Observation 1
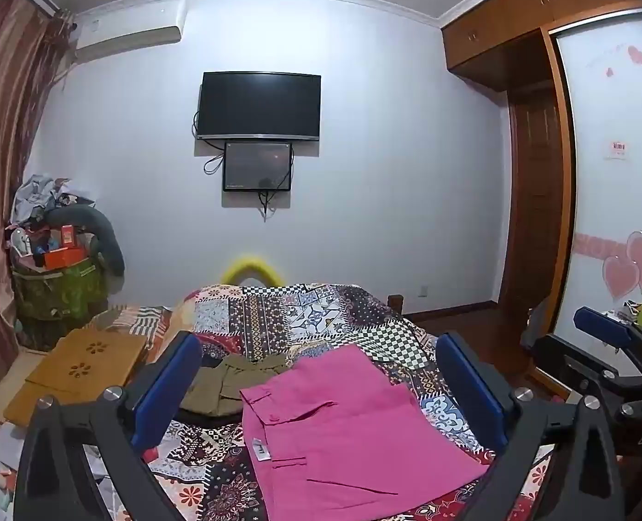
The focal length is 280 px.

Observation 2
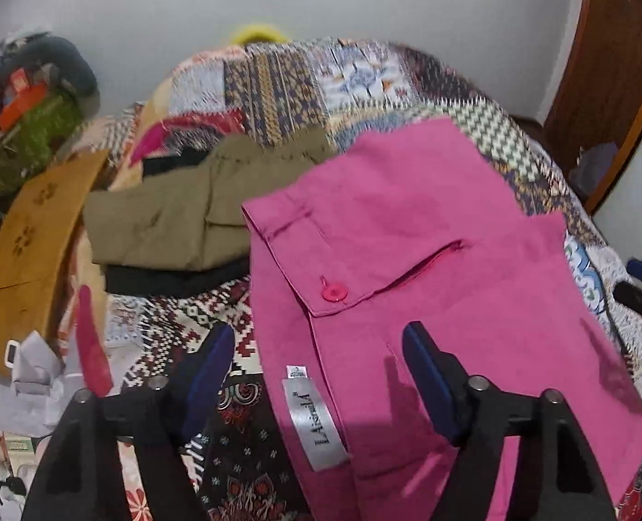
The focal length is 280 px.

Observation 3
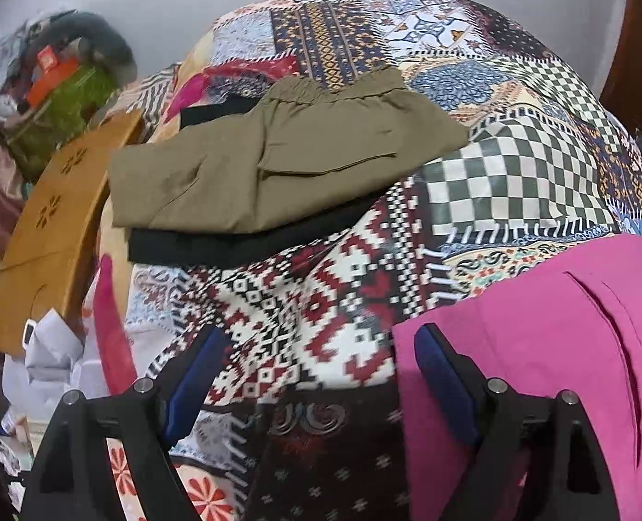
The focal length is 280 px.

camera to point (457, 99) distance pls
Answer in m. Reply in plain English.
The camera is 0.23m from point (457, 99).
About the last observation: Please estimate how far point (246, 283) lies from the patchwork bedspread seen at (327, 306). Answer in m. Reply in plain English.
It comes to 0.09m.
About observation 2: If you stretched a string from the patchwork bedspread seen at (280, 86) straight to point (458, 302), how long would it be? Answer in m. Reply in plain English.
Roughly 0.52m in a straight line.
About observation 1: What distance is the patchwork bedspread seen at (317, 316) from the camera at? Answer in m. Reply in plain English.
About 0.90m from the camera.
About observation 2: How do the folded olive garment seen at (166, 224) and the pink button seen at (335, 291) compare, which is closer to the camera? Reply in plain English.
Closer: the pink button
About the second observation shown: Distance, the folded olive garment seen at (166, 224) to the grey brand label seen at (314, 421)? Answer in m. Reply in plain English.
Looks like 0.27m.
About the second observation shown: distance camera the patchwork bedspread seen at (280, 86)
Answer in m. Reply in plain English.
0.48m.
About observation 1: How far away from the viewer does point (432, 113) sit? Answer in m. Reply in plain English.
Its depth is about 1.76m.
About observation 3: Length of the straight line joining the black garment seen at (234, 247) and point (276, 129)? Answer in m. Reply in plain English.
I get 0.13m.
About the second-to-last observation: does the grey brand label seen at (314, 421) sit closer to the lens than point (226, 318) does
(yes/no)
Yes.
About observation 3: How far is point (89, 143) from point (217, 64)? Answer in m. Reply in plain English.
Somewhere around 0.33m.
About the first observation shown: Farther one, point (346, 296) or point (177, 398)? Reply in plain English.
I think point (346, 296).
